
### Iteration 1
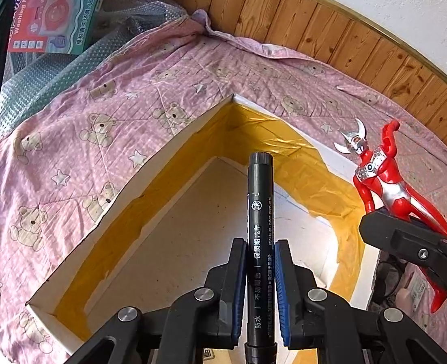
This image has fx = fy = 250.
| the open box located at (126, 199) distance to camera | 208 mm |

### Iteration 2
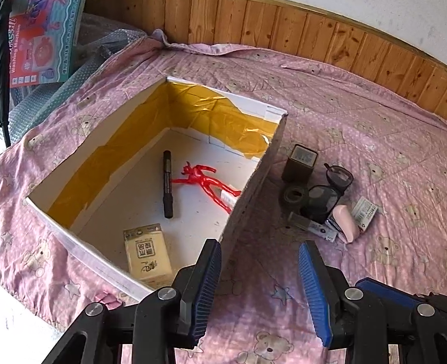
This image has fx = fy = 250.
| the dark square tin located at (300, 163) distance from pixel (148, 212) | 255 mm |
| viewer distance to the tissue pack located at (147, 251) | 300 mm |
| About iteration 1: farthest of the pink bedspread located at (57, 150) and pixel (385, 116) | Pixel (385, 116) |

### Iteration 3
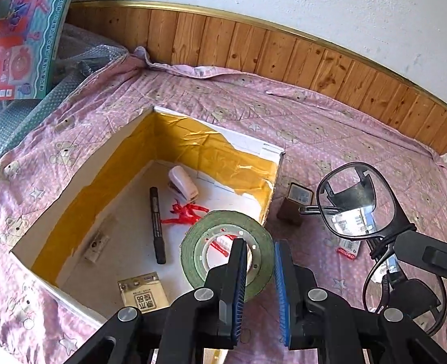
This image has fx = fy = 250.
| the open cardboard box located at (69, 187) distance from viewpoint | 251 mm |
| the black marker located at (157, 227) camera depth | 355 mm |
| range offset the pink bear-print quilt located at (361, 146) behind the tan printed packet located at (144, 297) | 393 mm |
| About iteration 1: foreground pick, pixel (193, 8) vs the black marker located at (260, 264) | The black marker located at (260, 264) |
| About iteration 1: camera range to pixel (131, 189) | 207 mm |
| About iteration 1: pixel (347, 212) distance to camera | 315 mm |
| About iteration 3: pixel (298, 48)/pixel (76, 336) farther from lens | Pixel (298, 48) |
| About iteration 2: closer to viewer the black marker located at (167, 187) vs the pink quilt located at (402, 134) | The black marker |
